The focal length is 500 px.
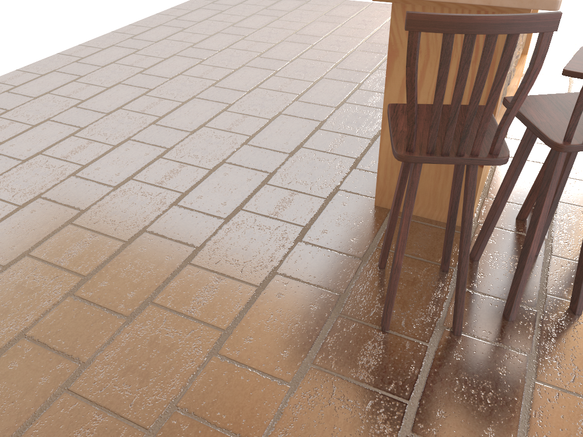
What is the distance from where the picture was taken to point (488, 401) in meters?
1.89

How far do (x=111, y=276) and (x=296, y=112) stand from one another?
2074mm

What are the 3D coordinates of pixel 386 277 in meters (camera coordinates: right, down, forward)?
(0.46, 0.29, 2.44)

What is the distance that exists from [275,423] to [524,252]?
1.20 m

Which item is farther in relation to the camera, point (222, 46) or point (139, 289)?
point (222, 46)

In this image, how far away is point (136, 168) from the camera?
3.34 meters

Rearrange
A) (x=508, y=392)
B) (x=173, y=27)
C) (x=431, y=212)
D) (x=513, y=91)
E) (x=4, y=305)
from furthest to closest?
(x=173, y=27)
(x=513, y=91)
(x=431, y=212)
(x=4, y=305)
(x=508, y=392)

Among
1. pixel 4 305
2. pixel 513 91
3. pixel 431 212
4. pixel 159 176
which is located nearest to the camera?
pixel 4 305

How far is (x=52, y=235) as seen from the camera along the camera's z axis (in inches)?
110

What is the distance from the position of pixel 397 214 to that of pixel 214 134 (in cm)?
191

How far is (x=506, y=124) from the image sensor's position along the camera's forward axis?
1589mm

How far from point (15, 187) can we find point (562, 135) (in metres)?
3.05

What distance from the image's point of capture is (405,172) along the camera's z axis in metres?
2.06

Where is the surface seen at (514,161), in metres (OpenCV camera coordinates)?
(0.94, -0.24, 2.13)

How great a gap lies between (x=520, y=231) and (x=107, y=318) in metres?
2.14

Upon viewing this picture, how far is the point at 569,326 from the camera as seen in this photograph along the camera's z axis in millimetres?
2170

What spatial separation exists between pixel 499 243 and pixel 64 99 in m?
3.63

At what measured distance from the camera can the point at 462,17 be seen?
4.41 feet

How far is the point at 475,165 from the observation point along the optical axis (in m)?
1.77

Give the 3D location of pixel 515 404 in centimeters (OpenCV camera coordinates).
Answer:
(83, 69, 188)

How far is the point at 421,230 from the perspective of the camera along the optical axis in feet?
8.96

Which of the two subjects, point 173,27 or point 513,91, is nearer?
point 513,91

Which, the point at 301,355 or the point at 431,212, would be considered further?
the point at 431,212
